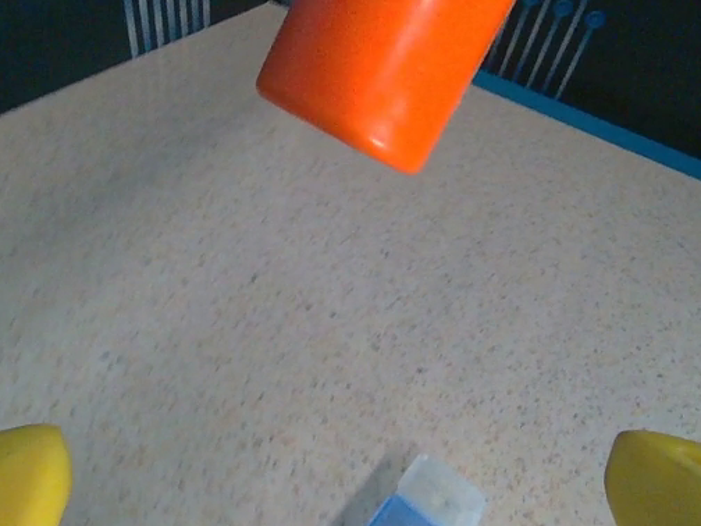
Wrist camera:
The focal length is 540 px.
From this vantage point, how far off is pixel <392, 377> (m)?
~0.339 m
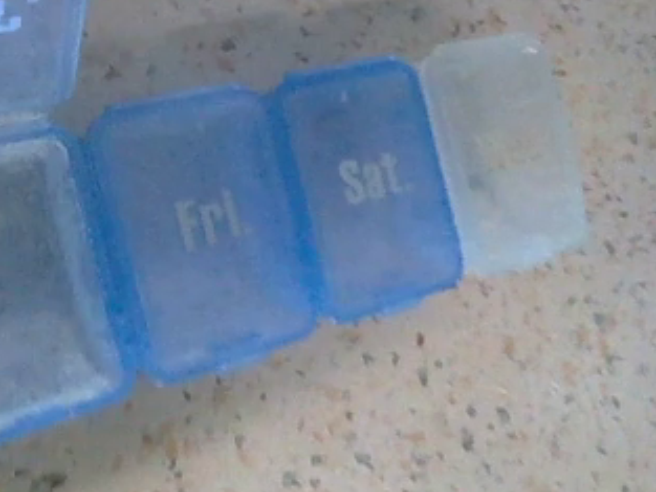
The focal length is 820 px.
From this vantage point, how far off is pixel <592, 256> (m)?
~0.182 m
